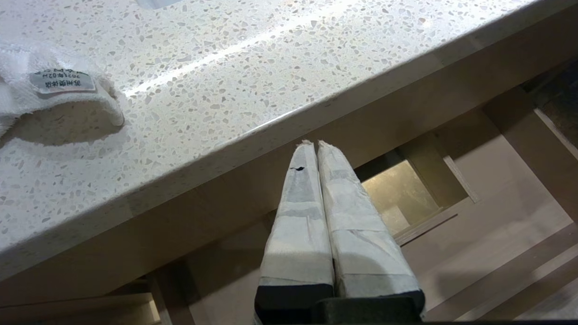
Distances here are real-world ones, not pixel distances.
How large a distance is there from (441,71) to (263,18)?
16.3 centimetres

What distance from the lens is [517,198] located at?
0.769 metres

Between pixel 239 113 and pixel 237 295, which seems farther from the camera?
pixel 237 295

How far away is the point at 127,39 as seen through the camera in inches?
8.40

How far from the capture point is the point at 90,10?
22.4cm

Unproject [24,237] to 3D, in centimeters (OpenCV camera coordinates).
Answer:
(-15.0, 4.3, 16.7)

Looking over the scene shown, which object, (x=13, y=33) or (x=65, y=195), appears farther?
(x=13, y=33)

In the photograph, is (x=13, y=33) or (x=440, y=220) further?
(x=440, y=220)

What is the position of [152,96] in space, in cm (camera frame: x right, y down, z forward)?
(-9.0, -4.3, 19.6)

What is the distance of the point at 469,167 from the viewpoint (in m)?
0.795

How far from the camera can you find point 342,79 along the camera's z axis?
0.661 ft

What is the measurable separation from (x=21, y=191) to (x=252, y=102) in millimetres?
146

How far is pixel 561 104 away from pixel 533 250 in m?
0.352

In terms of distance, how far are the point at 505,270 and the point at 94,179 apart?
0.846m

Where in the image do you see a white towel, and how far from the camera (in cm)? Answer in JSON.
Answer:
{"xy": [34, 87], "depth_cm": 16.0}

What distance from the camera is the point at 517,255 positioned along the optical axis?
2.372ft

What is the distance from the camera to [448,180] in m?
0.691

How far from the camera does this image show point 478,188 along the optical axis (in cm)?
77.7
